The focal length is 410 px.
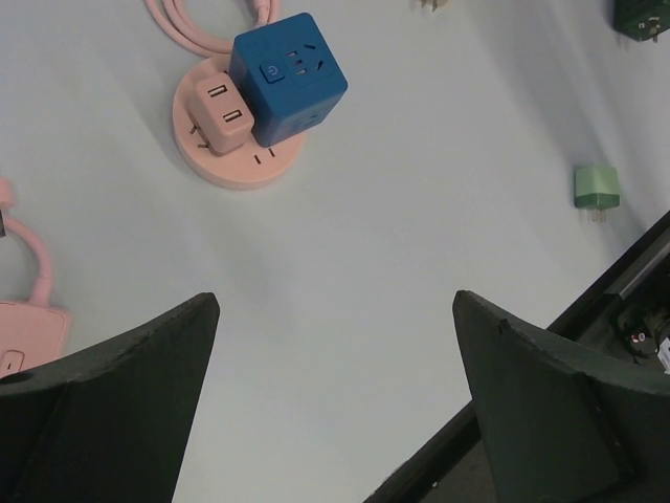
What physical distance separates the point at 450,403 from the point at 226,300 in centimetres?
23.3

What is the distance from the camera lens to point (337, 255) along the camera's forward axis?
1.173 feet

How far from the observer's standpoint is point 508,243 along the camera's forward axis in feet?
1.39

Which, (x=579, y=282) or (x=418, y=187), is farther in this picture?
(x=579, y=282)

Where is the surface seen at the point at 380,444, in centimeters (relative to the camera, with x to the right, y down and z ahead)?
(3.7, 16.9, 36.2)

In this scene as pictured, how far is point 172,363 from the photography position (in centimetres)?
11.0

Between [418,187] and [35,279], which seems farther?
[418,187]

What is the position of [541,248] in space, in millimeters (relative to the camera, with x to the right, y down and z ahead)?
(220, -6, 441)

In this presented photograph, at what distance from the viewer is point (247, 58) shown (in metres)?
0.25

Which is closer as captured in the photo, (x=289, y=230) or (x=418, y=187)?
(x=289, y=230)

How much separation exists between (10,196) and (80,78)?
10.0cm

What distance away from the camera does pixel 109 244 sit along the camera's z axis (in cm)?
29.6

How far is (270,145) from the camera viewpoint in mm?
310

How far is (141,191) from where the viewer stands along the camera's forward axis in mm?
306

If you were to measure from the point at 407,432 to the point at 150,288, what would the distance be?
0.26m

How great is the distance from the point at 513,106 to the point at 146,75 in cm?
36.0

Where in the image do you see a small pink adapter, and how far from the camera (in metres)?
[223, 112], 0.260 metres

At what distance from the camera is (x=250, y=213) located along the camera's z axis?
1.093 ft
